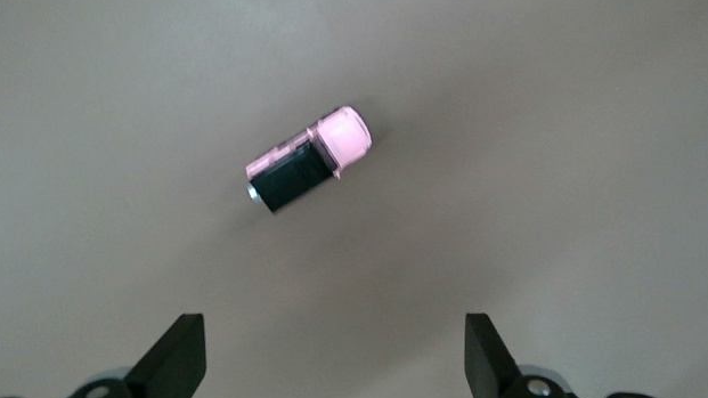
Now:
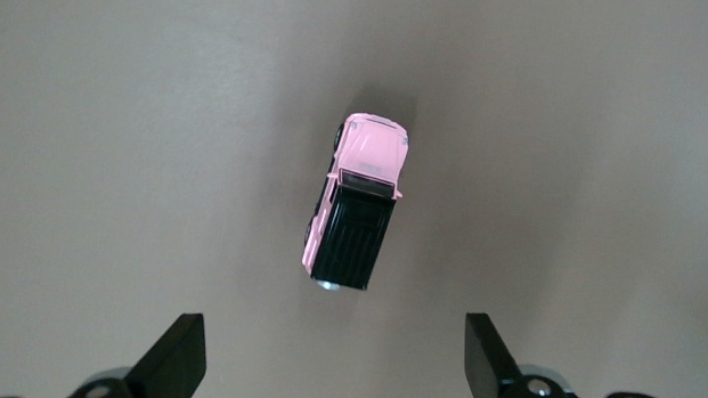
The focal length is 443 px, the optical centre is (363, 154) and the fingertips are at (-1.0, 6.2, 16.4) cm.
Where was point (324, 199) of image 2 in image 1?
[292, 140]
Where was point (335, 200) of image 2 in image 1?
[300, 146]
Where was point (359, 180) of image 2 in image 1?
[322, 147]
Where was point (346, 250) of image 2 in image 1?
[282, 181]
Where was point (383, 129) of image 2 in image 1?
[359, 130]
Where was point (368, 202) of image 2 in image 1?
[318, 164]
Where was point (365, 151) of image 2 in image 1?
[338, 134]
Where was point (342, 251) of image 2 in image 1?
[280, 180]
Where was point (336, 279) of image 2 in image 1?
[263, 194]
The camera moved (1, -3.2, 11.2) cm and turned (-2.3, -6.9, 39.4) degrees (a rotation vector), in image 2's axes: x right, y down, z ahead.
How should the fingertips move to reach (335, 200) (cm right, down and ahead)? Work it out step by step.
Match in image 1: (300, 146)
Lens distortion: small
With the camera's turn undone = (300, 146) rotated by (2.3, 6.9, -39.4) degrees = (353, 154)
Shift in y = 154 - 200 = -46 px
Pixels from centre = 154 - 154 = 0 px
Depth = (focal length × move down - pixels from centre × move ahead) / shift = (443 × (-3.2) - 0 × 11.2) / (-46) = (-1417.6 - 0) / (-46) = -1417.6 / (-46) = 30.8 cm
Right of the camera = (x - centre x) × depth / focal length = (335 - 363) × 30.8 / 443 = -1.9 cm
Down from the camera = (y - centre y) × depth / focal length = (200 - 154) × 30.8 / 443 = 3.2 cm
Offset = (right, down, depth) - fingertips = (-1.9, 3.2, 30.8) - (-1.0, 6.2, 16.4) = (-0.9, -3.0, 14.4) cm
Would closing now pinch that exact spot? no
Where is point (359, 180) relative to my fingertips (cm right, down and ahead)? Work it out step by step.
Match in image 1: (322, 147)
Lens distortion: small
With the camera's turn undone = (322, 147) rotated by (2.3, 6.9, -39.4) degrees = (370, 141)
Shift in y = 141 - 180 = -39 px
Pixels from centre = 141 - 154 = -13 px
Depth = (focal length × move down - pixels from centre × move ahead) / shift = (443 × (-3.2) - (-13) × 11.2) / (-39) = (-1417.6 - (-145.6)) / (-39) = -1272 / (-39) = 32.6 cm
Right of the camera = (x - centre x) × depth / focal length = (359 - 363) × 32.6 / 443 = -0.3 cm
Down from the camera = (y - centre y) × depth / focal length = (180 - 154) × 32.6 / 443 = 1.9 cm
Offset = (right, down, depth) - fingertips = (-0.3, 1.9, 32.6) - (-1.0, 6.2, 16.4) = (0.7, -4.3, 16.2) cm
Would closing now pinch that exact spot? no
